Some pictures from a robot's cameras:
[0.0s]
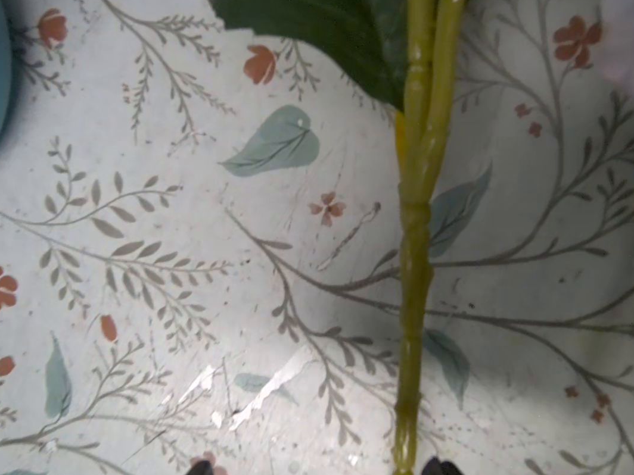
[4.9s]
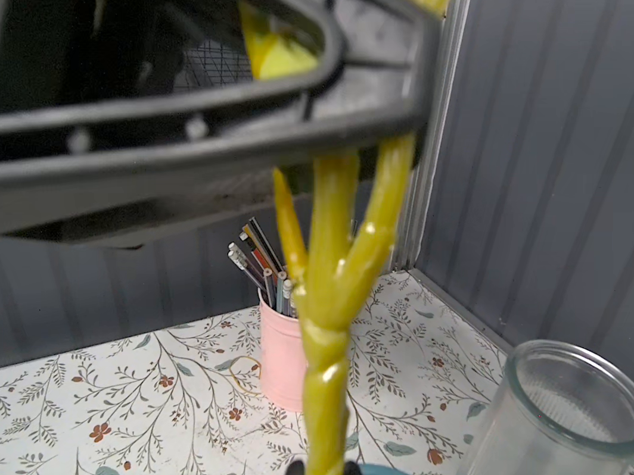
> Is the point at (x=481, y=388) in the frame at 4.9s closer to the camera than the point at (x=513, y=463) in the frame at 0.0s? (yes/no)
no
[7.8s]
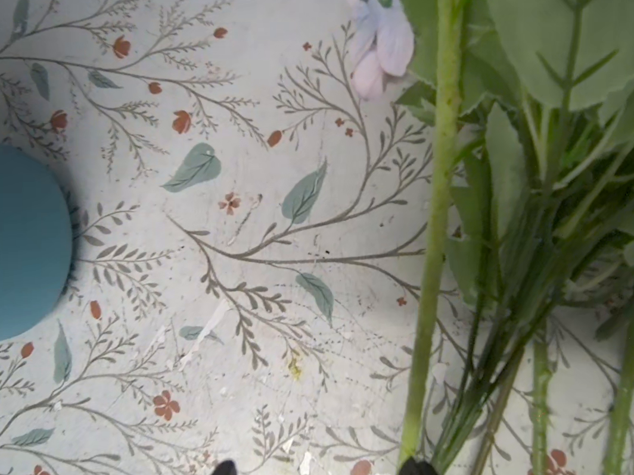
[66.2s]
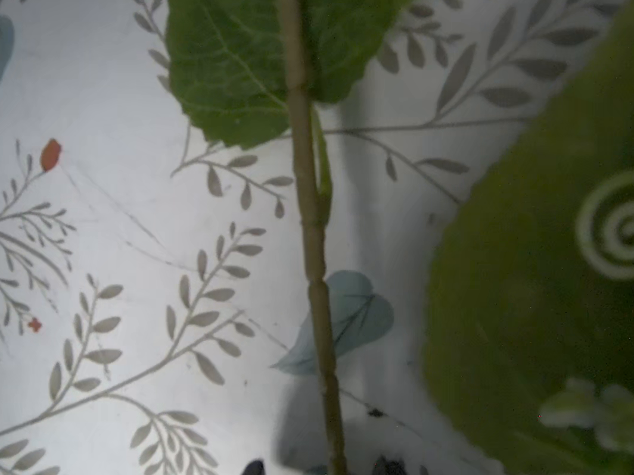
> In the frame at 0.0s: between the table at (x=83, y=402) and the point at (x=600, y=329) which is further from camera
the table at (x=83, y=402)
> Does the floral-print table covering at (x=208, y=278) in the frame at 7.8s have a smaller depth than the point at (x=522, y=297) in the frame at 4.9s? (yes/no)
yes
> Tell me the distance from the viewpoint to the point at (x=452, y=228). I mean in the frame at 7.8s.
7.0 inches
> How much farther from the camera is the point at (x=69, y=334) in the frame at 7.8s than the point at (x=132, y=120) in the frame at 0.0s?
3.0 inches
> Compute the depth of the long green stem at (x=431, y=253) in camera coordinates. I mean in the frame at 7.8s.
5.5 inches
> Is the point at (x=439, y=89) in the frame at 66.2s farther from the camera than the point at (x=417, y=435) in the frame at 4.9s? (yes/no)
no
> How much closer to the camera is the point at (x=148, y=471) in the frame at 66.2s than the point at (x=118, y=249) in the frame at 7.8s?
4.3 inches
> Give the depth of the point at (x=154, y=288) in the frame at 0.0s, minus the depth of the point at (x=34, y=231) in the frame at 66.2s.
1.3 inches
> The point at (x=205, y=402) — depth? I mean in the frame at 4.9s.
16.4 inches
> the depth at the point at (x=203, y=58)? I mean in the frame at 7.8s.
8.4 inches
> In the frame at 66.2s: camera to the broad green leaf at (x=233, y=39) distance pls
3.6 inches
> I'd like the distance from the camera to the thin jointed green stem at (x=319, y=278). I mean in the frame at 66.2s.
3.7 inches
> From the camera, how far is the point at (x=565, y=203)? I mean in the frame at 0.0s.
4.8 inches
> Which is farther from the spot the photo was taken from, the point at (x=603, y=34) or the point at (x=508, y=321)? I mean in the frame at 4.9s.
the point at (x=508, y=321)
